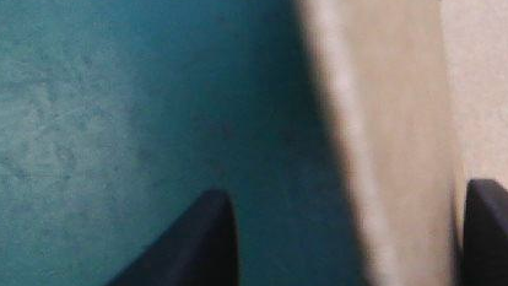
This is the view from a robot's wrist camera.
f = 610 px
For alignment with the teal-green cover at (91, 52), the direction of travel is left.
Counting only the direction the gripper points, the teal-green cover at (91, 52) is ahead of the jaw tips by 6.9 cm.
